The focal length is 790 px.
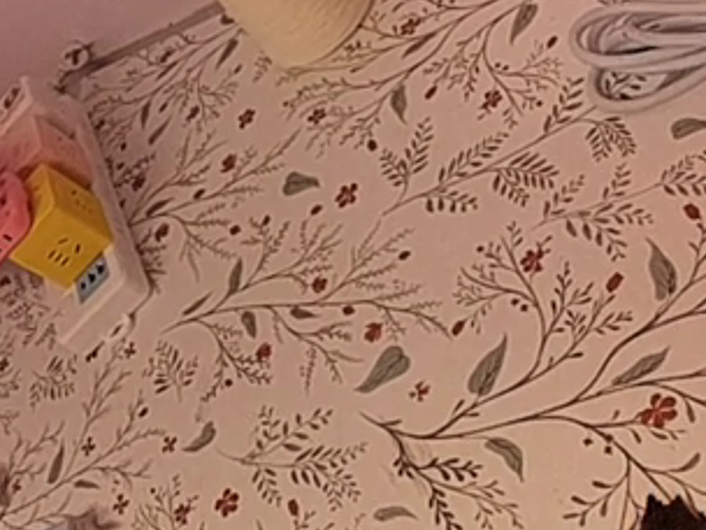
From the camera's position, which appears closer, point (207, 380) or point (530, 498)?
point (530, 498)

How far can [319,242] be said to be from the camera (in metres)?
0.49

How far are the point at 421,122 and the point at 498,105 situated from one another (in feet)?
0.17

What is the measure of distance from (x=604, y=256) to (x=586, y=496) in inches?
4.55

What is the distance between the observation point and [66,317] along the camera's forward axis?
1.846ft

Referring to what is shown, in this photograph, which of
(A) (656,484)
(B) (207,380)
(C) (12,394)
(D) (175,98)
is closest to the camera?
(A) (656,484)

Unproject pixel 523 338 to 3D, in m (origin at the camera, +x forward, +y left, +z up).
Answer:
(0.382, -0.083, -0.036)

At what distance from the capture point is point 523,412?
0.36 metres

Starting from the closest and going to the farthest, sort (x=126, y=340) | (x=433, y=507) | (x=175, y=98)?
(x=433, y=507) < (x=126, y=340) < (x=175, y=98)

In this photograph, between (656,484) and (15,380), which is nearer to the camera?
(656,484)

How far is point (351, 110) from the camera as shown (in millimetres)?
526

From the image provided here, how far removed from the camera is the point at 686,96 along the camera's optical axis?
38.2 centimetres

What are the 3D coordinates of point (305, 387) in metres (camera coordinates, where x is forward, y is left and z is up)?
(0.447, 0.026, -0.069)

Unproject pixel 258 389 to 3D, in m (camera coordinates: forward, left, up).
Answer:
(0.466, 0.055, -0.074)

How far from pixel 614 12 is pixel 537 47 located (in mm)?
62

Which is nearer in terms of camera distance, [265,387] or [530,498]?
[530,498]

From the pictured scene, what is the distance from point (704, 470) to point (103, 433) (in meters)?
0.39

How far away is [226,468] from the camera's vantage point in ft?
1.49

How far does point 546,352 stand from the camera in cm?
37.3

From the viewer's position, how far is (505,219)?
1.378 feet

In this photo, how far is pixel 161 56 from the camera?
2.361 feet

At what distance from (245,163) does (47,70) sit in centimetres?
44.1

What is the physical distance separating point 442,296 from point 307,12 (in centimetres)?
23.6
